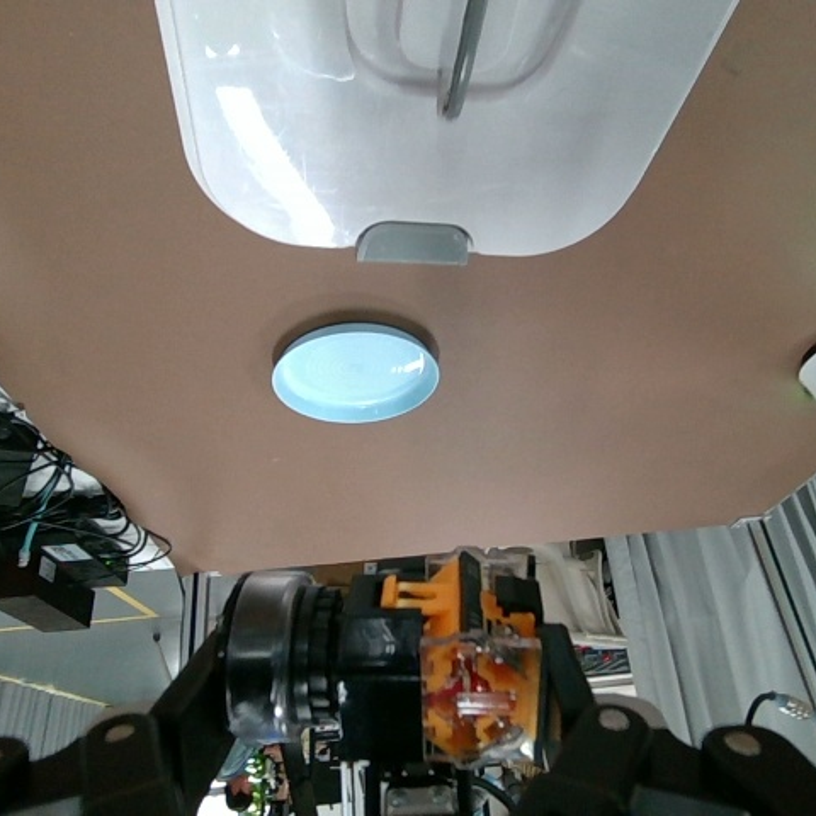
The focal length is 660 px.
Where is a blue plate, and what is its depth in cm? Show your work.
Location: (349, 373)
Endpoints: (274, 373), (439, 373)
Size in pixels = 439 − 274 = 165 px
Real size ≈ 18.1 cm
Depth = focal length × real size / size in pixels = 660 × 18.1 / 165 = 72.4 cm
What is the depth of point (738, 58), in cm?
46.1
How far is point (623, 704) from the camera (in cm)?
11.5
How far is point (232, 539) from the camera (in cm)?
114.5
